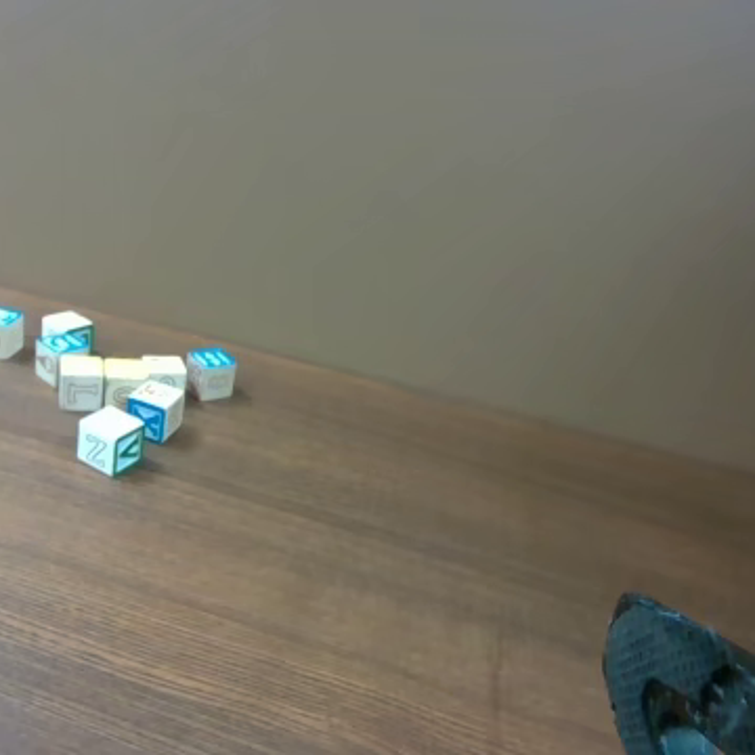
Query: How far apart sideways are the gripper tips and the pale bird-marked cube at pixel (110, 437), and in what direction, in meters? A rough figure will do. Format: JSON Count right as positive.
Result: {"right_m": -0.11}
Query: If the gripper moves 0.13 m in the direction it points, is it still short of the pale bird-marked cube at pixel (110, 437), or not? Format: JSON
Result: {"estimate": true}
